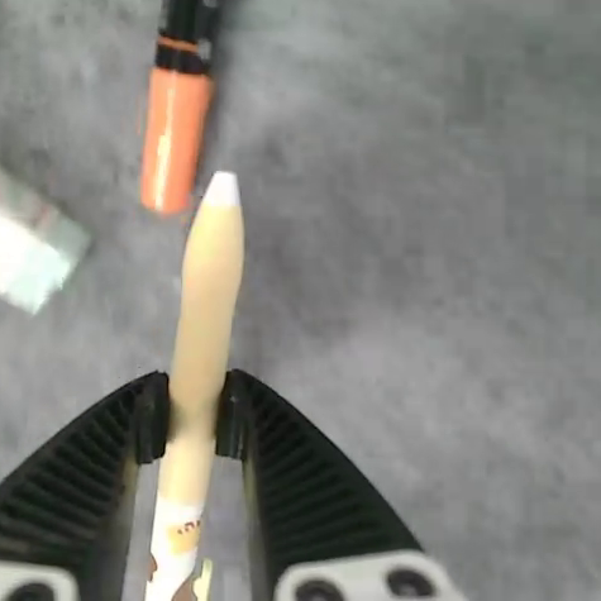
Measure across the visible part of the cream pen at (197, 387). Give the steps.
Real size ≈ 1.1 cm
Endpoints: (170, 383), (220, 391)
Size in the image = √((220 - 170)² + (391 - 383)²) = 51 px
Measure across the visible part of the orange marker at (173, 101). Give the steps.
Real size ≈ 1.1 cm
Endpoints: (148, 99), (210, 105)
Size in the image = √((210 - 148)² + (105 - 99)²) = 62 px
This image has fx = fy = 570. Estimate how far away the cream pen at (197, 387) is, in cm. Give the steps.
Distance = focal length · real size / size in the image = 570 · 1.1 / 51 = 12.3 cm
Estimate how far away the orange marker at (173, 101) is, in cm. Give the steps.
Distance = focal length · real size / size in the image = 570 · 1.1 / 62 = 10.1 cm
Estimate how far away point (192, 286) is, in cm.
11.3
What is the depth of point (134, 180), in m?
0.116
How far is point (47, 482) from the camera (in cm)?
9.0
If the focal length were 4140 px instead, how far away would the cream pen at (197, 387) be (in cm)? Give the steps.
Distance = focal length · real size / size in the image = 4140 · 1.1 / 51 = 89.3 cm
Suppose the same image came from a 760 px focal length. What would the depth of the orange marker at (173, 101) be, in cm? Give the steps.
Distance = focal length · real size / size in the image = 760 · 1.1 / 62 = 13.5 cm
